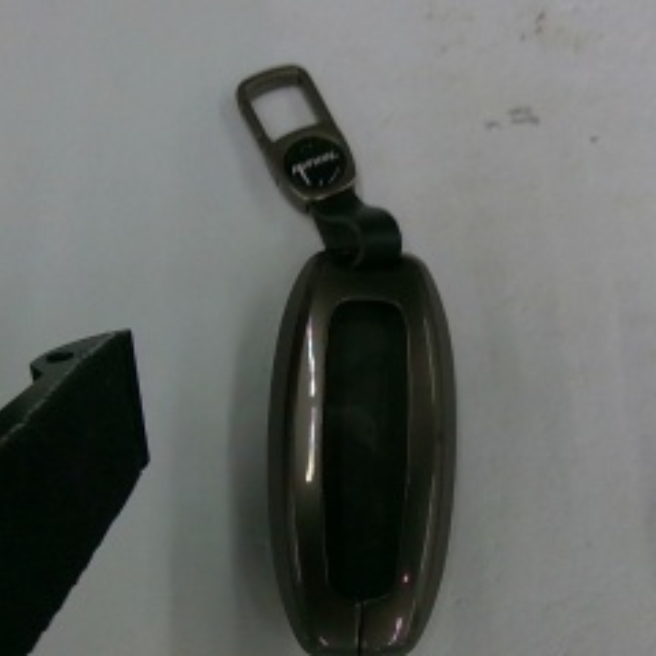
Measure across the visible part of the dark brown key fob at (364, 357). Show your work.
Actual span ≈ 3.9 cm
Edge pixels: (275, 364), (450, 351)
Span in pixels = √((450 − 275)² + (364 − 351)²) = 175 px
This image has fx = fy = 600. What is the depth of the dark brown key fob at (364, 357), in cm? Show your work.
Distance = focal length × actual span ÷ span in pixels = 600 × 3.9 ÷ 175 = 13.4 cm
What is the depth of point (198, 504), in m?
0.137
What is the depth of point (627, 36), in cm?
17.8
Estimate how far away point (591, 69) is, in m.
0.175
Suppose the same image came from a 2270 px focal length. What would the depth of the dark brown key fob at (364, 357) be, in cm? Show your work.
Distance = focal length × actual span ÷ span in pixels = 2270 × 3.9 ÷ 175 = 50.6 cm
